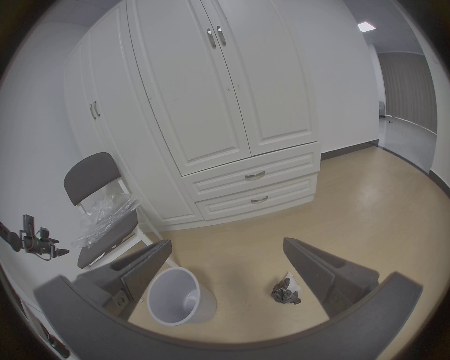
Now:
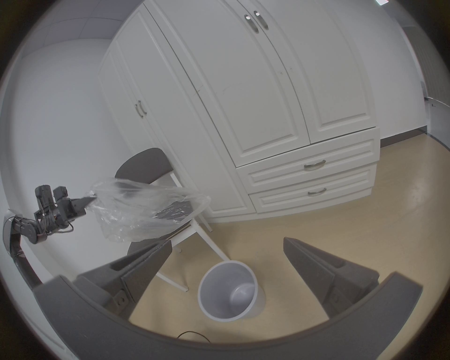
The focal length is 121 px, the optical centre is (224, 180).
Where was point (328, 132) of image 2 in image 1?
[268, 145]
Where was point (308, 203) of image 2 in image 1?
[252, 210]
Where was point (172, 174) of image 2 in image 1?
[120, 180]
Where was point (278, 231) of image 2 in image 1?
[225, 237]
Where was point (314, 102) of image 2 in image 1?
[256, 118]
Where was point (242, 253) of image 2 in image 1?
[192, 260]
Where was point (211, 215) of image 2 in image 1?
[160, 223]
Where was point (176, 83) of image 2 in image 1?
[130, 89]
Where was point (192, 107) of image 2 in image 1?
[142, 114]
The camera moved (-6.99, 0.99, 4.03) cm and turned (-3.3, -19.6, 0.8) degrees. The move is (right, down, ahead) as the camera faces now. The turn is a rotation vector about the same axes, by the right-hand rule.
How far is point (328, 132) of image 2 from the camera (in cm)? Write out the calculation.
Match in image 1: (268, 145)
Lens distortion: too large to triangulate
Depth by eye ≈ 42.1 cm
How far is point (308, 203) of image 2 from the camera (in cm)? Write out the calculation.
Match in image 1: (252, 210)
Lens distortion: too large to triangulate
Depth by eye ≈ 64.7 cm
